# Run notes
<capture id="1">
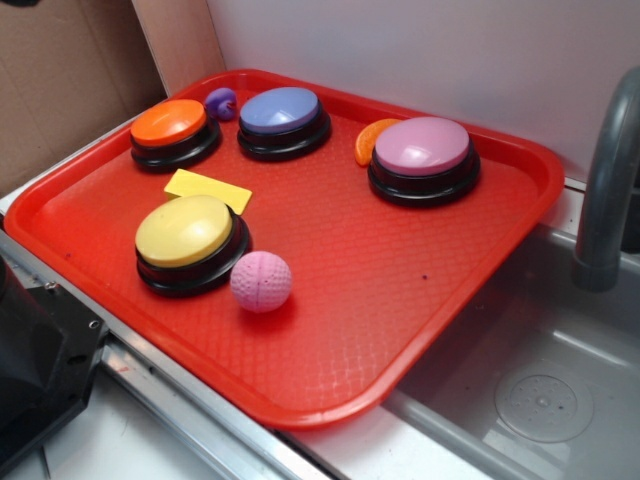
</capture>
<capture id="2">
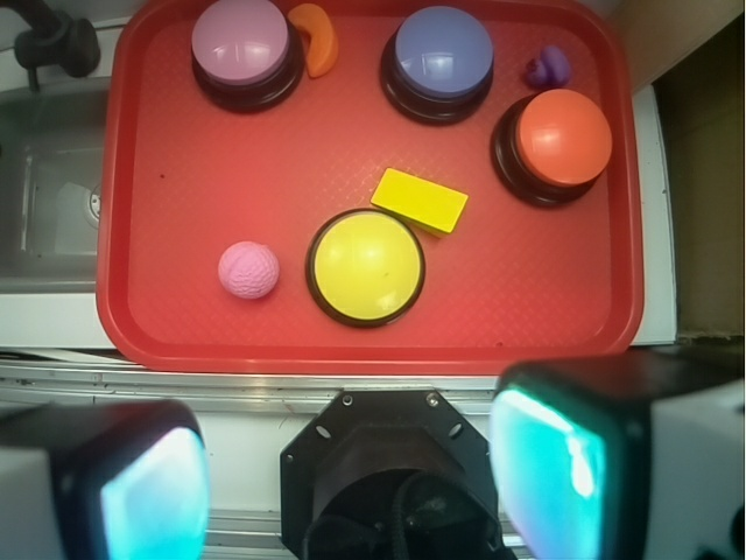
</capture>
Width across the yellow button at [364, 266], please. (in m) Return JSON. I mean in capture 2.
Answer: {"answer_m": 0.072}
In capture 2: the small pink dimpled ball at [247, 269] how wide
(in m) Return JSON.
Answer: {"answer_m": 0.040}
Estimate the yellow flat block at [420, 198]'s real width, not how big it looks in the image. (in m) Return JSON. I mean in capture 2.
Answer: {"answer_m": 0.031}
